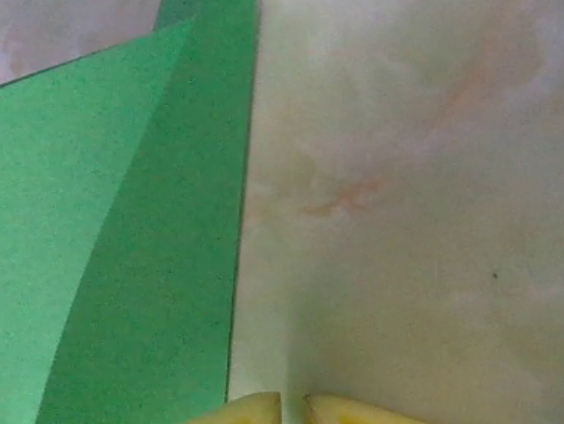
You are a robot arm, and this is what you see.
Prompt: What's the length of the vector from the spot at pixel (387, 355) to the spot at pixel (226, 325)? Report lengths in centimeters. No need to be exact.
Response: 3 cm

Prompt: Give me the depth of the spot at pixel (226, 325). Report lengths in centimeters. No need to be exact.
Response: 10 cm

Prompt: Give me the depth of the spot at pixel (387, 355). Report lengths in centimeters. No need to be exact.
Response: 8 cm

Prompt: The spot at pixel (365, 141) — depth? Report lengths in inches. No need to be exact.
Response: 3 in

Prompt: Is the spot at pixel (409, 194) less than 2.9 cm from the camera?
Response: no

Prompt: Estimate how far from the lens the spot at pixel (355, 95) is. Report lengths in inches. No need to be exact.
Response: 3 in

